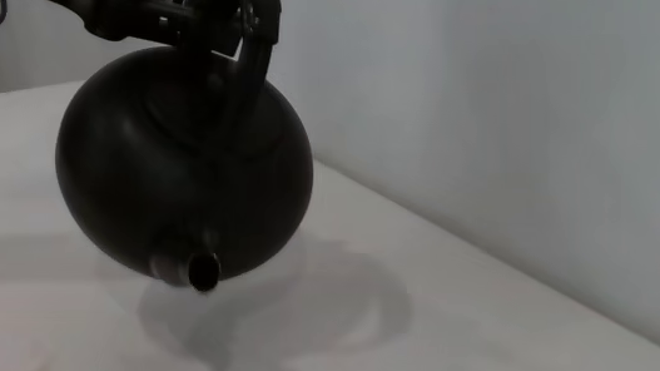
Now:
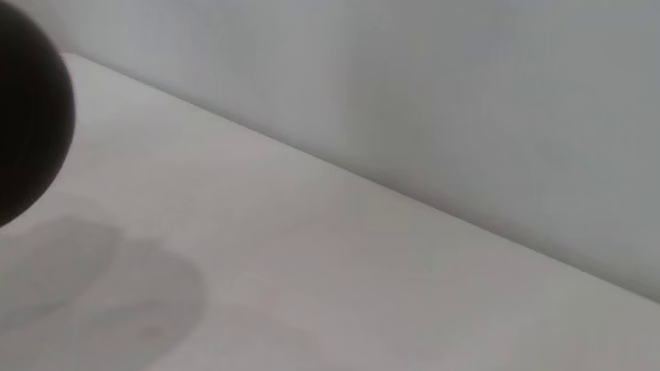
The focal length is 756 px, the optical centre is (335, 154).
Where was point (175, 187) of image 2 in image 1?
hidden
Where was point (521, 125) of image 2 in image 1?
[618, 194]
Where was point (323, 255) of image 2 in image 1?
[401, 308]
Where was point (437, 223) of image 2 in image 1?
[519, 284]
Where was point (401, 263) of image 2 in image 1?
[482, 325]
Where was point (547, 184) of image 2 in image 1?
[642, 257]
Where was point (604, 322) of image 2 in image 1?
out of view
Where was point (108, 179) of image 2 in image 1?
hidden
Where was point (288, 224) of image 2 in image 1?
[366, 272]
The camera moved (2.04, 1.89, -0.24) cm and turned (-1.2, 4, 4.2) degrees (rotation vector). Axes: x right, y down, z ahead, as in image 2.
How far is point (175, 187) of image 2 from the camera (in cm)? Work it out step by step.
In image 1: hidden, so can't triangulate
Estimated depth ≈ 53.1 cm
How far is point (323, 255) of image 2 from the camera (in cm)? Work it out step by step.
In image 1: (401, 308)
Lens distortion: small
With the camera's turn undone = (401, 308) rotated by (1.2, -4, -4.2) degrees = (358, 288)
Disparity in x = 358 - 323 = 35 px
Pixels from centre = 358 - 335 = 23 px
Depth = (focal length * move right - pixels from centre * move ahead) / disparity = (756 * 2.04 - 23 * (-0.24)) / 35 = (1542.24 - (-5.52)) / 35 = 1547.76 / 35 = 44.2 cm
